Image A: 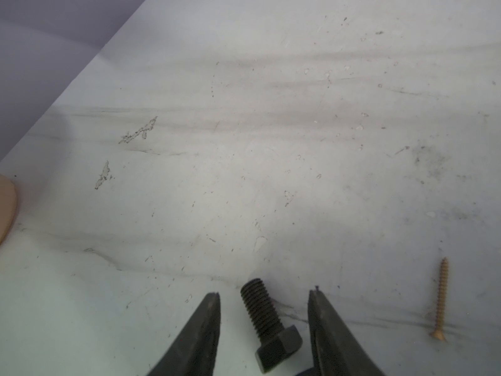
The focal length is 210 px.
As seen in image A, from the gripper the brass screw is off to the right.
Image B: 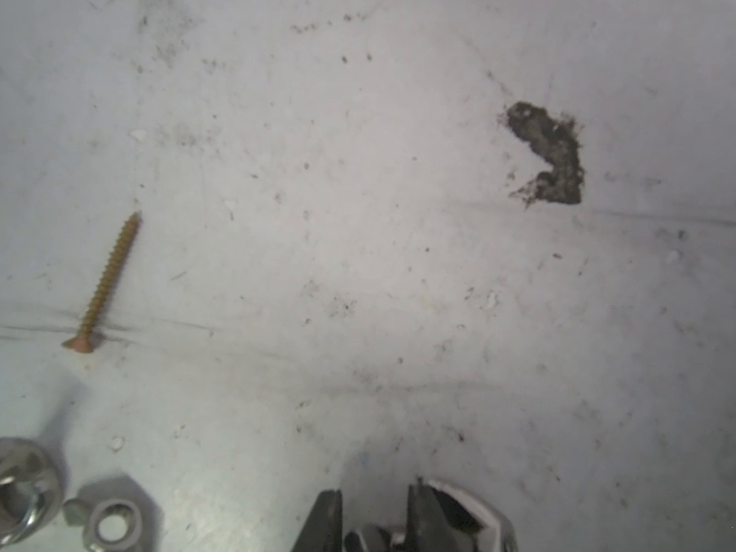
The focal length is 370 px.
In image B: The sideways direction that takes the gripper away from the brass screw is right.
